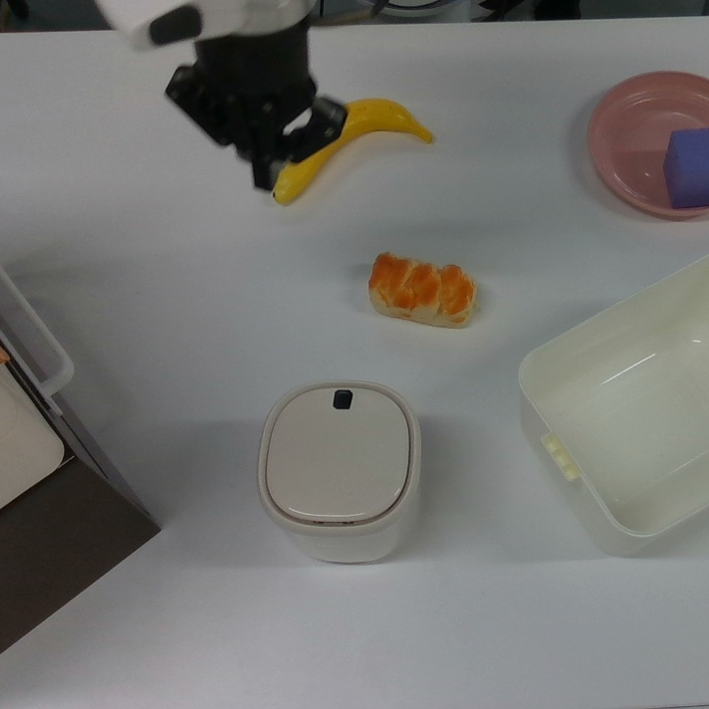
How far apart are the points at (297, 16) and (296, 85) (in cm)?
6.8
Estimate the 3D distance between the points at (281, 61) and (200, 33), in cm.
6.1
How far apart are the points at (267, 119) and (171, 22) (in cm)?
12.3
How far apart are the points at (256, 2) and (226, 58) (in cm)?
5.5
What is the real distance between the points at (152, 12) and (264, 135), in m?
0.153
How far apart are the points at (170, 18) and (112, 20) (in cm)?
3.3
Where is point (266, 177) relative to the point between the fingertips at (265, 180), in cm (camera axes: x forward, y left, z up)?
-2.1, -0.6, -0.2
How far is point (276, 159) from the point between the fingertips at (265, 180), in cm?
4.0
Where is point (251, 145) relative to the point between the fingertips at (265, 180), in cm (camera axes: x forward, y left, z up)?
-5.0, -0.2, 1.6
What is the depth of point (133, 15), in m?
0.487
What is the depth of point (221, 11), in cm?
50.4
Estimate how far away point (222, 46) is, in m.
0.542
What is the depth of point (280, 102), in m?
0.609
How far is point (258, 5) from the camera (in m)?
0.509
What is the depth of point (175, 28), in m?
0.501
